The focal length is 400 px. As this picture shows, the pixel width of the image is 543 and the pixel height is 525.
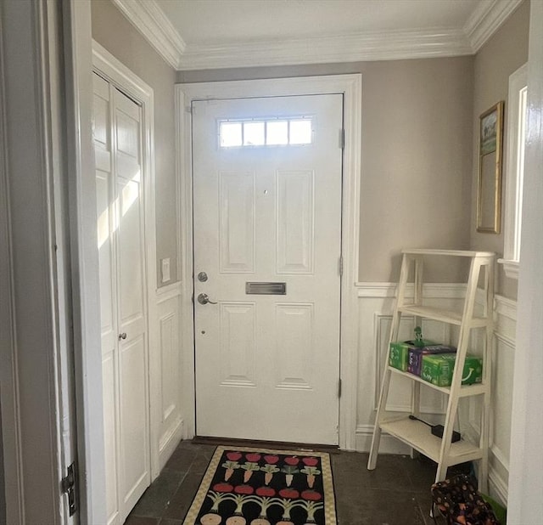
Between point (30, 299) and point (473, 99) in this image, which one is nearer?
point (30, 299)

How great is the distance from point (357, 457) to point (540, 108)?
2312 millimetres

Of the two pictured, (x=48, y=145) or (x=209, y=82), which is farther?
(x=209, y=82)

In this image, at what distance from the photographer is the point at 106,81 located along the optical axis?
1.68 metres

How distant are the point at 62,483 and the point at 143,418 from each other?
1.52m

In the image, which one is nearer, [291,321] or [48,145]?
[48,145]

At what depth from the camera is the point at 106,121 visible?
5.56 feet

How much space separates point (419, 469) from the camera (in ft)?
7.63

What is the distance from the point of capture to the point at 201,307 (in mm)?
2586

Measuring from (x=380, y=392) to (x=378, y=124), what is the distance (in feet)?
5.24

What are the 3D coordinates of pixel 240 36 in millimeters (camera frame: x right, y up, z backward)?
(-176, 1288, -2275)

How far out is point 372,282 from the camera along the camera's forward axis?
8.00 ft

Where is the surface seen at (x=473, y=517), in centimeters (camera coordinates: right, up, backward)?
(87, -110, -172)

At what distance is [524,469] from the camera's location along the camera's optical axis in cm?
69

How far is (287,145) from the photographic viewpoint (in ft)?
7.99

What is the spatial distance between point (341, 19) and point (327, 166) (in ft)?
2.52

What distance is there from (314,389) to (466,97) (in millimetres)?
1966

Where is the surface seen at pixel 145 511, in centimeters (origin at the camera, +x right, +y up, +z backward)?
(-62, -123, -197)

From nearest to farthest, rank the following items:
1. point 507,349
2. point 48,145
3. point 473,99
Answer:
point 48,145 < point 507,349 < point 473,99

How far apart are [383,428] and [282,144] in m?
1.77

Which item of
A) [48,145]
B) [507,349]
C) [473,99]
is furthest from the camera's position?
[473,99]

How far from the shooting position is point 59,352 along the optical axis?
0.65 meters

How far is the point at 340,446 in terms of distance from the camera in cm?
252
